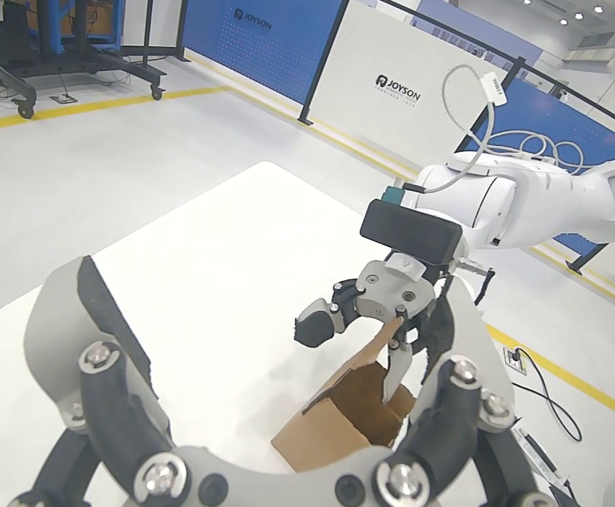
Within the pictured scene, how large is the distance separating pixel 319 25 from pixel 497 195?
10.188 feet

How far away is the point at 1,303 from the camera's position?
0.862m

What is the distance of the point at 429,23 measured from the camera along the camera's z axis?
2.629 m

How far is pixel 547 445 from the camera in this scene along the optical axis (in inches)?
51.56

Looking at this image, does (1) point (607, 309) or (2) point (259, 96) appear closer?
(1) point (607, 309)

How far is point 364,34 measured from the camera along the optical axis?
268.9 cm

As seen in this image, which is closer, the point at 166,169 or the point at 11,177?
the point at 11,177

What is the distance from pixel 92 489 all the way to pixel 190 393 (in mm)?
113

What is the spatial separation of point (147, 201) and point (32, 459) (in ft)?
4.638

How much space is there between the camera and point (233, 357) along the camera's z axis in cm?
37.2

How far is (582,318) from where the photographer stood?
230.5 centimetres

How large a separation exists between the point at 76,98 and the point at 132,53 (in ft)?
3.780

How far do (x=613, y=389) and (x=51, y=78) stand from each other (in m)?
4.004

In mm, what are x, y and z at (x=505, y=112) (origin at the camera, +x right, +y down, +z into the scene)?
(1579, -1127, 2622)

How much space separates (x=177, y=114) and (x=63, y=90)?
73.3 cm

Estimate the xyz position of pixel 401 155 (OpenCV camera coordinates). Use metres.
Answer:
(0.876, -0.917, 3.066)

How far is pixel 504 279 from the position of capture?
2.312 metres

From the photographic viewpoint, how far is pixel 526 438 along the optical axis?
1.205 m

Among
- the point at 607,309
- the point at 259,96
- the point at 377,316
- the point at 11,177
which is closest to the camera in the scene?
the point at 377,316

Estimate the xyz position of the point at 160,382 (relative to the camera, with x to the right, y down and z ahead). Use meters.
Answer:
(-0.151, 0.133, 0.313)

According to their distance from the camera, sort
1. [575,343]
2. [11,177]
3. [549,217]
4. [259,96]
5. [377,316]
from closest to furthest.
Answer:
[377,316] → [549,217] → [11,177] → [575,343] → [259,96]

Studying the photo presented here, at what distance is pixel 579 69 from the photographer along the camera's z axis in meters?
4.554

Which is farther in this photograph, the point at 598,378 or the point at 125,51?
the point at 125,51
